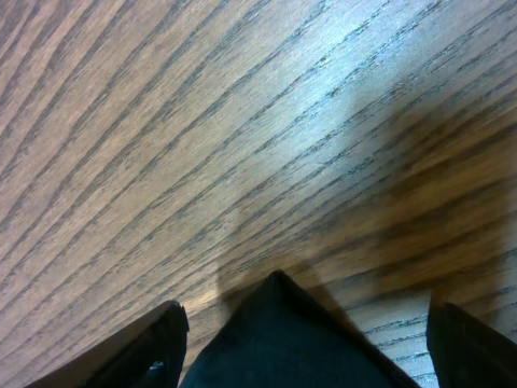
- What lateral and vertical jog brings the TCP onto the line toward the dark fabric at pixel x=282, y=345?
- Left 0.008 metres; down 0.018 metres
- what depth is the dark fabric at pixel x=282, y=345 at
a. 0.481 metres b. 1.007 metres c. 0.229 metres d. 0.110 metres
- d
